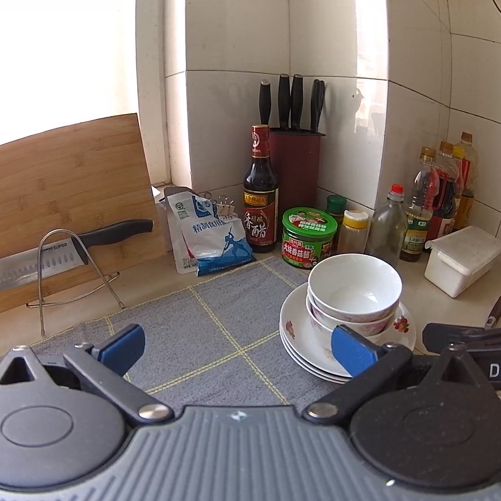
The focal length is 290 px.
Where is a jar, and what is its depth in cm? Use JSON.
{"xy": [309, 230], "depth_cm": 48.5}
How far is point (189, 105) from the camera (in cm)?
47.0
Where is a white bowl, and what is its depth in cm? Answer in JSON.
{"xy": [352, 288], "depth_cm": 34.2}
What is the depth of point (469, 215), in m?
0.64
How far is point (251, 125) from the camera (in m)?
0.56
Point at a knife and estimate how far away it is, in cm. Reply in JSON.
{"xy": [15, 270], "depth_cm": 33.2}
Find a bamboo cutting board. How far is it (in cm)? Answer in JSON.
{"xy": [79, 178], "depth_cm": 38.1}
